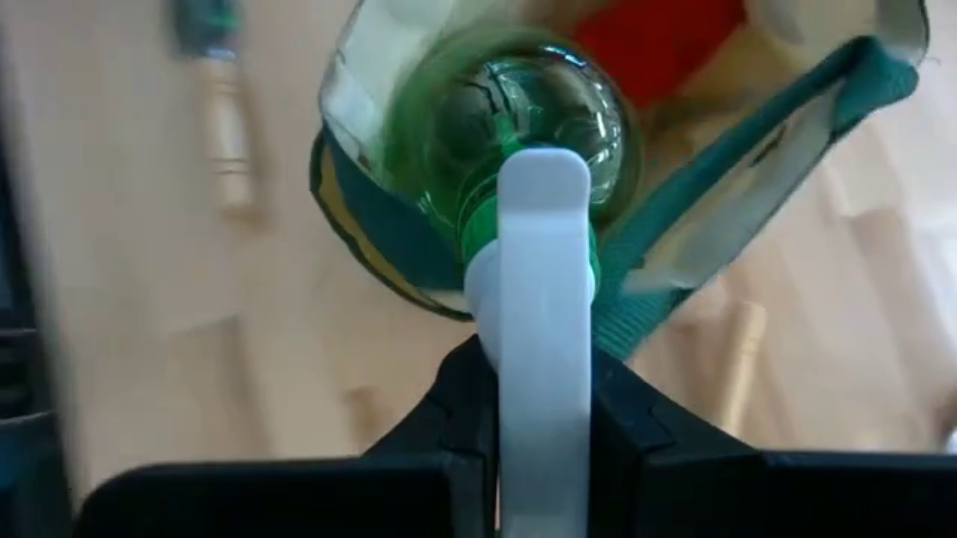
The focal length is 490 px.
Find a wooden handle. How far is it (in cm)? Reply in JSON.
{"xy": [228, 142], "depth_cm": 26.8}
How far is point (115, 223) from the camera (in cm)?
26.1
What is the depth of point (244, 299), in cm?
25.9
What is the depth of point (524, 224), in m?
0.077
